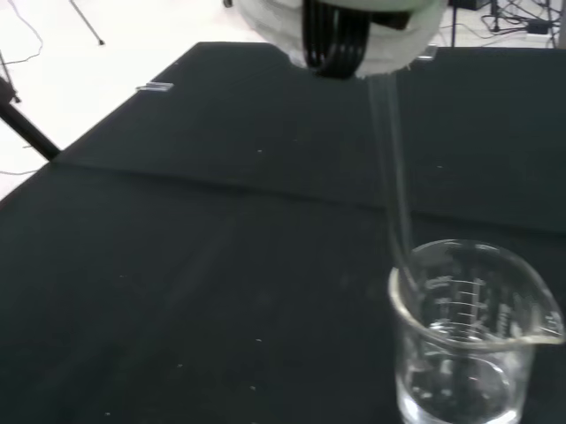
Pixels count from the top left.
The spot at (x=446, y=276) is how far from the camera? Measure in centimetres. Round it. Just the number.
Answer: 28
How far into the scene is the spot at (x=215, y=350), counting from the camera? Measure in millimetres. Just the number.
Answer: 361
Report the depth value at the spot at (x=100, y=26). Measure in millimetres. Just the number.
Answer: 3255
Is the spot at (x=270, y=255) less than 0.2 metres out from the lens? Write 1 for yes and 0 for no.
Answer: 0
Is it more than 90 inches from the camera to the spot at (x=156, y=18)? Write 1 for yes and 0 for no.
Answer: 1
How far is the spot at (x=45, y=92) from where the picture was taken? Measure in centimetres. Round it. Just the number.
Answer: 262
